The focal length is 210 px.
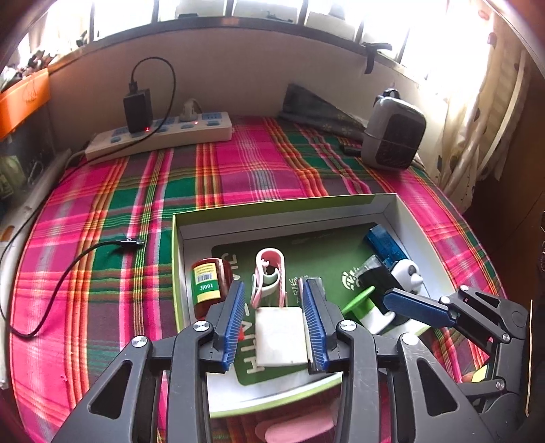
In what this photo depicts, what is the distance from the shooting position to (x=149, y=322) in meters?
0.130

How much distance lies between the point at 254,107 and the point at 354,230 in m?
0.323

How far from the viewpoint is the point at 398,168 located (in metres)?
0.320

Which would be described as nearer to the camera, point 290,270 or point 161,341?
point 161,341

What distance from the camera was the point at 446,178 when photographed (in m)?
0.421

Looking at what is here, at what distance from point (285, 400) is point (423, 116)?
0.423 metres

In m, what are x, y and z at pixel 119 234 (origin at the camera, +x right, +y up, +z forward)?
(-0.154, -0.003, 0.171)

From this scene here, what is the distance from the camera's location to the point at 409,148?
0.285 m

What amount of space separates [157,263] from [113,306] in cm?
5.6

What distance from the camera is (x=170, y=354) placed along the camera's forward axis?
6.6 centimetres

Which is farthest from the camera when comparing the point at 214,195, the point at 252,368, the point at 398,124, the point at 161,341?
the point at 398,124

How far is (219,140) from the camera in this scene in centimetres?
30.2

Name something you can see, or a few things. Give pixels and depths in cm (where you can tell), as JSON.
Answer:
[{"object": "black cable", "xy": [84, 252]}, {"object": "grey heater", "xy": [391, 136], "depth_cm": 27.1}, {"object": "power strip", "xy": [160, 136], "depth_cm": 26.1}, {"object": "white square block", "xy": [279, 336], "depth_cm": 12.2}, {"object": "pink clip", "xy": [269, 272], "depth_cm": 15.4}, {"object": "red jar", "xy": [205, 282], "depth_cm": 12.7}]

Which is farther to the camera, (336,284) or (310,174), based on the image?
(310,174)

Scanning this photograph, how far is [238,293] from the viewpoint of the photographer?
0.106 metres

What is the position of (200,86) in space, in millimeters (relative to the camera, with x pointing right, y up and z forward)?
(-134, 271, 308)

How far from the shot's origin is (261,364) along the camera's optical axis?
0.111 metres

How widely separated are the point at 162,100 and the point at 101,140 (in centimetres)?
13.9
